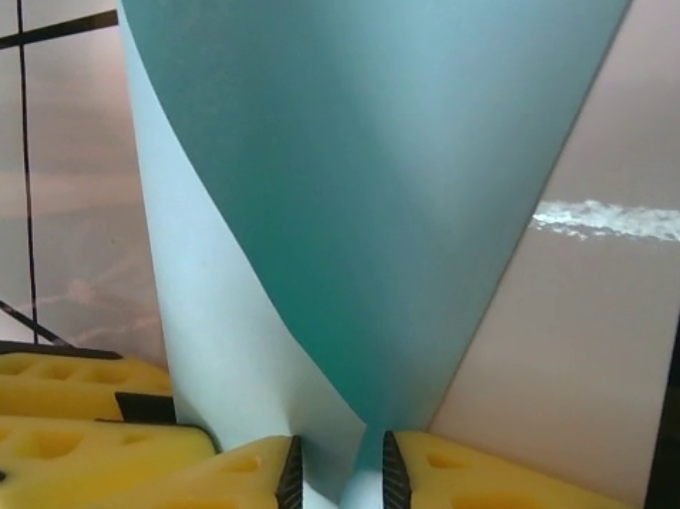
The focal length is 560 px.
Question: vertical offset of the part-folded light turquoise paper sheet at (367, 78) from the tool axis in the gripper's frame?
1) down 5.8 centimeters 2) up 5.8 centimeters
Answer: 2) up 5.8 centimeters

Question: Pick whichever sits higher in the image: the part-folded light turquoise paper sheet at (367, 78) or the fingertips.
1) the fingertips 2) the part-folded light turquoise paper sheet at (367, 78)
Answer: 2) the part-folded light turquoise paper sheet at (367, 78)

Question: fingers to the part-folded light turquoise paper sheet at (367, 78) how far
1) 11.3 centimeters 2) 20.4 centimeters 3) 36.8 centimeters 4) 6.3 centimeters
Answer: 4) 6.3 centimeters

